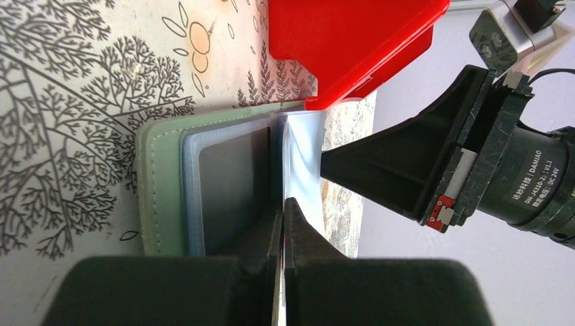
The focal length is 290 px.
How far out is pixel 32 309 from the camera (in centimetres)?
6.1

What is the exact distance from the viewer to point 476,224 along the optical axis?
1.873 ft

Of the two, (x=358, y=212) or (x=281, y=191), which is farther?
(x=358, y=212)

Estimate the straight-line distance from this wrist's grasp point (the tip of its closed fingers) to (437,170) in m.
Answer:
0.10

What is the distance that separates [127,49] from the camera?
7.5cm

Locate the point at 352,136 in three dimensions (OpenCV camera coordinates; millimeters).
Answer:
(88, -40, 403)

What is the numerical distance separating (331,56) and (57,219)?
11.6 cm

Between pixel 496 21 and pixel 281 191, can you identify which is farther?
pixel 496 21

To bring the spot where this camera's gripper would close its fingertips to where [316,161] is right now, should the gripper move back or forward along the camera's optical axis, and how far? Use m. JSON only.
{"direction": "forward", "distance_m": 0.050}

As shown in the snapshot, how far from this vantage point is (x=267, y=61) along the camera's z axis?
0.15 metres

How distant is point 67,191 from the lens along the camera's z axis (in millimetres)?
65

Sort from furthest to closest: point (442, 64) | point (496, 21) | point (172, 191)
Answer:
point (442, 64), point (496, 21), point (172, 191)

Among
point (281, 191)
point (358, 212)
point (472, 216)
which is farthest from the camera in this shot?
point (472, 216)

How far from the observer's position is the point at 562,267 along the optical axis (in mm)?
519

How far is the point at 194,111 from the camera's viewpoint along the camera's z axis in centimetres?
10.1

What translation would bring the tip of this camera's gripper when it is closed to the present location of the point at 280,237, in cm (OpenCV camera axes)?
(-0.1, 0.5, -5.2)

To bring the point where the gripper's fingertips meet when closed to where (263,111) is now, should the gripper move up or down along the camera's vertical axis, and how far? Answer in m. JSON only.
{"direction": "up", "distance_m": 0.045}

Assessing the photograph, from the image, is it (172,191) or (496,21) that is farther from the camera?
(496,21)

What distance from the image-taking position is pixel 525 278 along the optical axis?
0.54 meters

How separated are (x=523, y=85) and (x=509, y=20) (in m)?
0.06

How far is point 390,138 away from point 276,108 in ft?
0.28

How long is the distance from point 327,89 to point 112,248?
102mm

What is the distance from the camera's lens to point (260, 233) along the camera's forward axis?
9.5 cm

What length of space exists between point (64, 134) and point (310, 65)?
0.10 m

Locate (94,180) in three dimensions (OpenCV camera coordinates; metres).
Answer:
(-0.047, 0.004, 0.071)

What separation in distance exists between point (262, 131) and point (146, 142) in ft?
0.21

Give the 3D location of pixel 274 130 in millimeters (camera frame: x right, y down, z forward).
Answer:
(-7, -18, 149)
